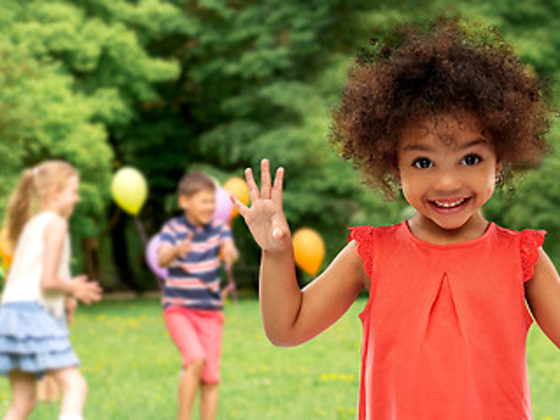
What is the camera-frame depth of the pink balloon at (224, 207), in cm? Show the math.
Opposite edges: (224, 188), (221, 221)
Actual size parallel to the image plane ~ 33.6 cm
Apparent size = sqrt((224 - 221)**2 + (221 - 188)**2) = 33 px
Focal length ~ 1100 px
Depth = focal length * actual size / apparent size = 1100 * 33.6 / 33 = 1120.0 cm
